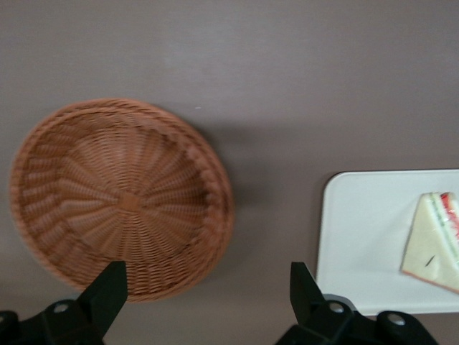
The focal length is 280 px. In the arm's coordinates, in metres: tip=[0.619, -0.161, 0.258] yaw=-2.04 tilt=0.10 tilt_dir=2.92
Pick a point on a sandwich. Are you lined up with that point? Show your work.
Sandwich: pixel (433, 240)
Spot straight below the gripper: (216, 176)
Offset right in the image: about 0.339 m
Offset up in the image: about -0.124 m
Image right, in the arm's axes = (cos(yaw), sin(yaw)) = (cos(-2.04), sin(-2.04)) = (-0.452, -0.892)
Image up, in the arm's axes = (-sin(yaw), cos(yaw)) = (0.892, -0.452)
Move = offset right * image right + offset up * image up = 0.339 * (-0.452, -0.892) + (-0.124) * (0.892, -0.452) = (-0.264, -0.246) m
Goal = tip + move = (0.619, -0.161) + (-0.264, -0.246) = (0.355, -0.407) m
Distance to move = sqrt((-0.264)^2 + (-0.246)^2) = 0.361 m
Lined up (within 0.02 m)? 0.361 >= 0.02, so no
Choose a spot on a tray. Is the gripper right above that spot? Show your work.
Tray: pixel (358, 237)
Spot straight below the gripper: (216, 176)
Offset right in the image: about 0.227 m
Offset up in the image: about -0.125 m
Image right, in the arm's axes = (cos(yaw), sin(yaw)) = (cos(-2.04), sin(-2.04)) = (-0.452, -0.892)
Image up, in the arm's axes = (-sin(yaw), cos(yaw)) = (0.892, -0.452)
Move = offset right * image right + offset up * image up = 0.227 * (-0.452, -0.892) + (-0.125) * (0.892, -0.452) = (-0.214, -0.146) m
Goal = tip + move = (0.619, -0.161) + (-0.214, -0.146) = (0.405, -0.307) m
Distance to move = sqrt((-0.214)^2 + (-0.146)^2) = 0.259 m
Lined up (within 0.02 m)? 0.259 >= 0.02, so no
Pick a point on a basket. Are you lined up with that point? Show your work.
Basket: pixel (122, 198)
Spot straight below the gripper: (216, 176)
Offset right in the image: about -0.139 m
Offset up in the image: about -0.044 m
Image right, in the arm's axes = (cos(yaw), sin(yaw)) = (cos(-2.04), sin(-2.04)) = (-0.452, -0.892)
Image up, in the arm's axes = (-sin(yaw), cos(yaw)) = (0.892, -0.452)
Move = offset right * image right + offset up * image up = -0.139 * (-0.452, -0.892) + (-0.044) * (0.892, -0.452) = (0.024, 0.144) m
Goal = tip + move = (0.619, -0.161) + (0.024, 0.144) = (0.643, -0.017) m
Distance to move = sqrt(0.024^2 + 0.144^2) = 0.146 m
Lined up (within 0.02 m)? 0.146 >= 0.02, so no
